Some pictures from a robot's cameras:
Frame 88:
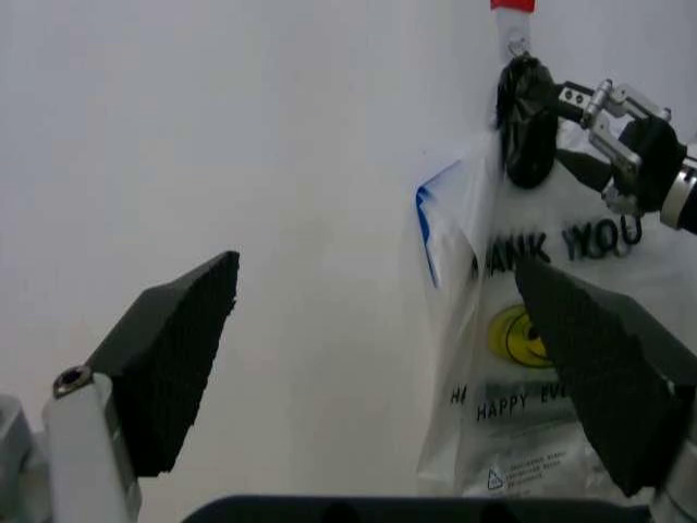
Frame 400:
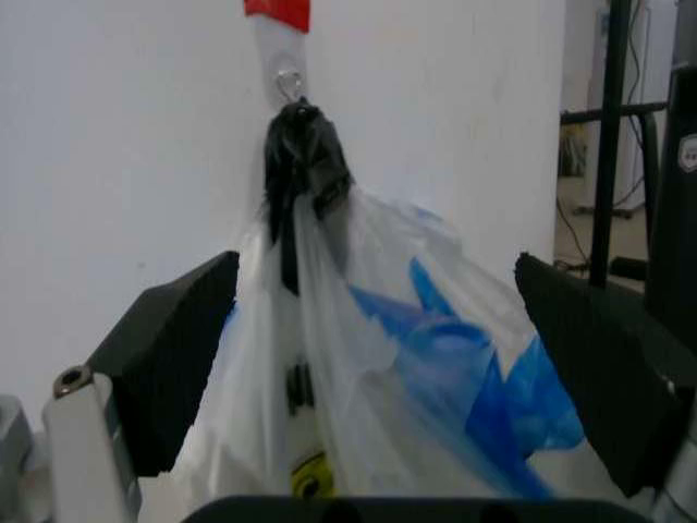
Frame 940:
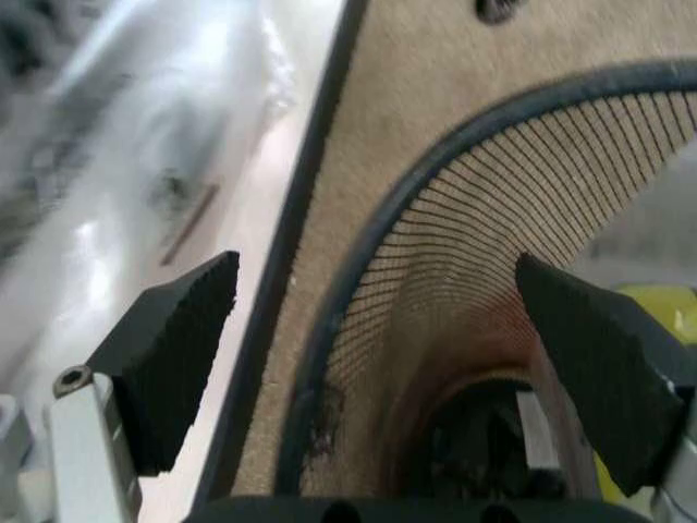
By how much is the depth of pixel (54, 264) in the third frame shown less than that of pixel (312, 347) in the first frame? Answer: 327 mm
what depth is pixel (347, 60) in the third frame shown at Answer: 481 mm
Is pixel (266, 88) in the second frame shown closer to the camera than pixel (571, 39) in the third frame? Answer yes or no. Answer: yes
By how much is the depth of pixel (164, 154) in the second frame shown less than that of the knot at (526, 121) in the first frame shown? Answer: 181 mm
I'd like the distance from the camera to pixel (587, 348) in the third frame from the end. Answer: 92 mm
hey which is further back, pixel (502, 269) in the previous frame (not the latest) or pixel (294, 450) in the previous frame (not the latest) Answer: pixel (502, 269) in the previous frame (not the latest)
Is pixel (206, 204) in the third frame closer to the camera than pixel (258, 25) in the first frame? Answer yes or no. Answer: yes
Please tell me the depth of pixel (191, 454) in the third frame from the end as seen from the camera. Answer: 455 mm
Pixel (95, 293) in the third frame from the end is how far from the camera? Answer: 435 mm
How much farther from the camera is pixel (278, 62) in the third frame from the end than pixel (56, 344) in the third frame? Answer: 294 mm
